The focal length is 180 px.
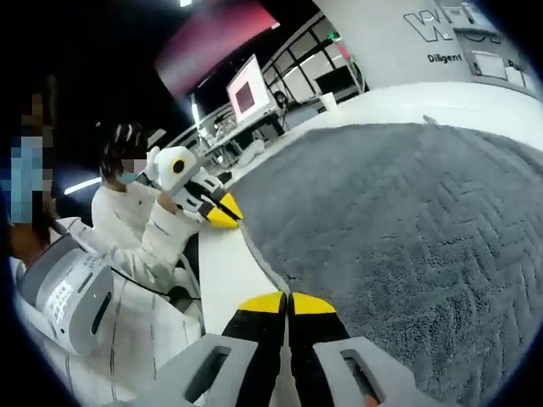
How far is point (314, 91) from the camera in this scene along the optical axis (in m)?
3.764

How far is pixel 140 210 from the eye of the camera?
0.657 meters

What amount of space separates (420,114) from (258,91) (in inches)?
22.46

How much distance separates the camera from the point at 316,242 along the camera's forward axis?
15.5 centimetres

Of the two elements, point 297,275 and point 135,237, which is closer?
point 297,275

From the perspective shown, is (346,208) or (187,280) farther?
(187,280)

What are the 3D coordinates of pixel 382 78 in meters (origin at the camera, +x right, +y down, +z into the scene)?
(1.447, -1.900, 1.729)

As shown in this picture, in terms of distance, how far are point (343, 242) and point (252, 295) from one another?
92mm

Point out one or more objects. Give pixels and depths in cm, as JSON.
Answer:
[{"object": "towel", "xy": [407, 237], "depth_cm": 10.5}]

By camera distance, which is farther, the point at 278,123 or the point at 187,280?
the point at 278,123

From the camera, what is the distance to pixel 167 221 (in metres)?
0.334

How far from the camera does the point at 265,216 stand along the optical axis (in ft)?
0.802

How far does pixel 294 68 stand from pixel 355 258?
5.091 metres

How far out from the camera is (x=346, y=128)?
0.379 meters

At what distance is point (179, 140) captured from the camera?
5.507 m

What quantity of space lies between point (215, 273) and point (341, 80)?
3.702 meters

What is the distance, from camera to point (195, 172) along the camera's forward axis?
28.6 cm

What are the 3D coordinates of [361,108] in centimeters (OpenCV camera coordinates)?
(28.7, -37.0, 52.0)
